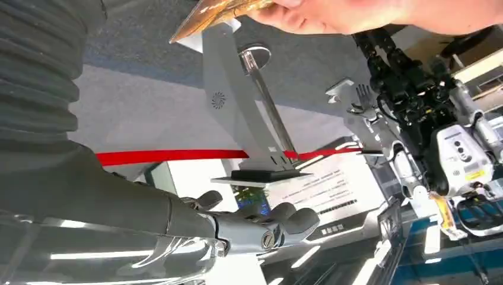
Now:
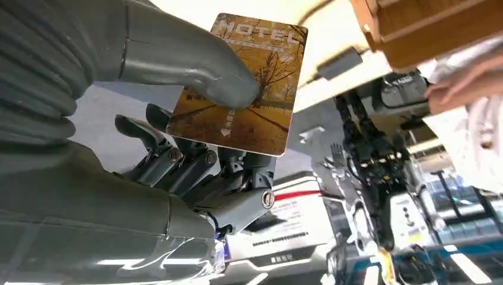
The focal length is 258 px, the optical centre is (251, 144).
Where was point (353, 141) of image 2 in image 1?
[381, 77]
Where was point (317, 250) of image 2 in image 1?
[368, 216]
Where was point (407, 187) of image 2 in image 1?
[458, 118]
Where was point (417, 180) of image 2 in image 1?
[469, 108]
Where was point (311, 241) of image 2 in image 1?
[361, 208]
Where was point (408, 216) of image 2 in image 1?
[462, 150]
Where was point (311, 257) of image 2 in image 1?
[364, 225]
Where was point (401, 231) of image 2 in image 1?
[455, 169]
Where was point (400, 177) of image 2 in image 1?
[447, 109]
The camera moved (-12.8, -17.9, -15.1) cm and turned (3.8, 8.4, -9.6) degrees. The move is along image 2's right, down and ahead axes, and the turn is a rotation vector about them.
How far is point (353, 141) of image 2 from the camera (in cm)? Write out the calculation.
Same point in image 1: (381, 77)
Lens distortion: small
With the camera's turn undone = (381, 77) rotated by (-3.8, -8.4, 9.6) degrees = (343, 116)
Shift in y = 116 - 141 = -25 px
Pixels from centre = 116 - 144 = -28 px
Depth = (focal length * move down - pixels from centre * move ahead) / shift = (258 * (-17.9) - (-28) * (-15.1)) / (-25) = (-4618.2 - 422.8) / (-25) = -5041 / (-25) = 201.6 cm
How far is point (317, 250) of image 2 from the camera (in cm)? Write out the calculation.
Same point in image 1: (368, 216)
Lens distortion: small
With the camera's turn undone = (368, 216) rotated by (-3.8, -8.4, 9.6) degrees = (313, 246)
Shift in x = 313 - 317 = -4 px, too small to triangulate
Estimated depth ~ 730.5 cm
